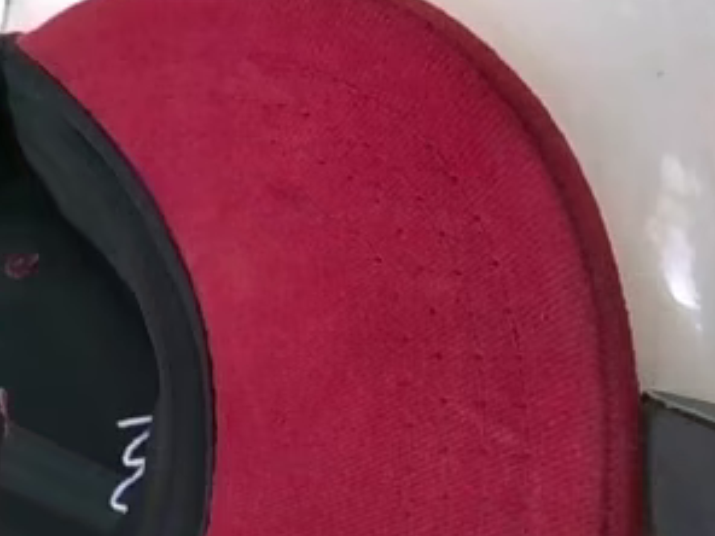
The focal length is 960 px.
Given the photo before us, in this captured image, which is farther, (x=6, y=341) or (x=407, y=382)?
(x=6, y=341)

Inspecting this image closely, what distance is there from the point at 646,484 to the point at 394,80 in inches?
2.26

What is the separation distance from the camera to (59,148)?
0.150 metres

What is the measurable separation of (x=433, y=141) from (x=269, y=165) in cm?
2.4

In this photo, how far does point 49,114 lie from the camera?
0.485 ft

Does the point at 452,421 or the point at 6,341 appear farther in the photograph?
the point at 6,341

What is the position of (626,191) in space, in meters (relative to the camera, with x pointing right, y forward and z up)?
(0.030, 0.115, 0.008)

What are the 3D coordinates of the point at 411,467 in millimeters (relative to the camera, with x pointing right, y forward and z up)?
(6, 108, -23)

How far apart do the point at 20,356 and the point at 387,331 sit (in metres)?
0.073

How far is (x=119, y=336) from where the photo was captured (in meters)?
0.149

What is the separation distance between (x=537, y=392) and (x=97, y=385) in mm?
74

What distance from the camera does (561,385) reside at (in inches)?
4.09

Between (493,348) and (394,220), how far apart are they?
0.021 metres

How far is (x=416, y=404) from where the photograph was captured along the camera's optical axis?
4.35 inches

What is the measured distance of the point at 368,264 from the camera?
11.9cm

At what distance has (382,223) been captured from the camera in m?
0.119

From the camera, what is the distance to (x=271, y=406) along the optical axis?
12.1cm

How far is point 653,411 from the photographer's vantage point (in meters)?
0.101

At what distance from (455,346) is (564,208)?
1.9cm

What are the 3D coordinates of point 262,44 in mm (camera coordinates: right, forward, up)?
(-14, 136, 31)
